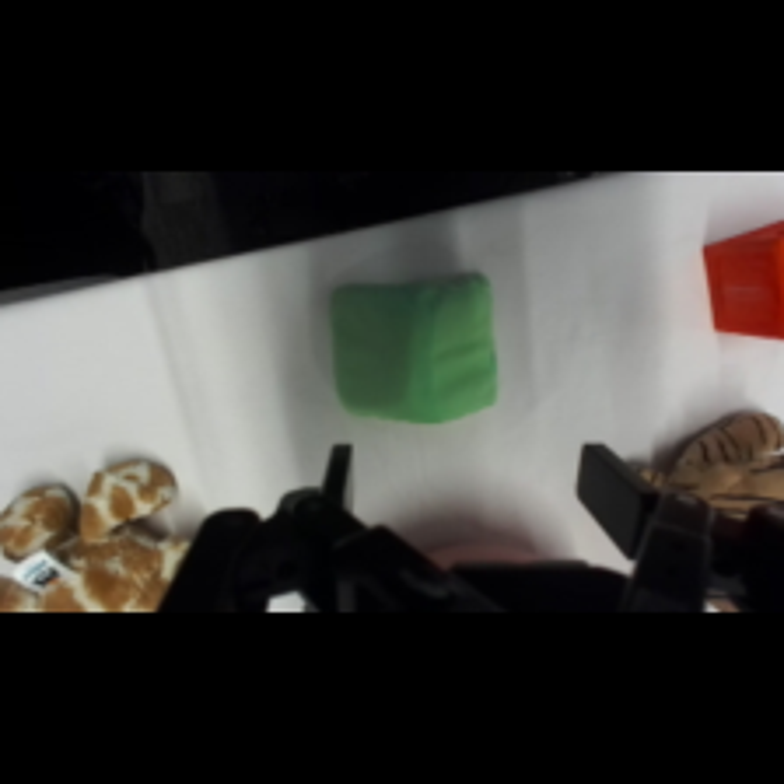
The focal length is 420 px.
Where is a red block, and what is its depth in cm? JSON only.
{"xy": [743, 274], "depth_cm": 24.2}
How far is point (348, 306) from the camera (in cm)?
25.0
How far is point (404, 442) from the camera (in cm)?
28.0
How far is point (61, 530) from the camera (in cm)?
25.6
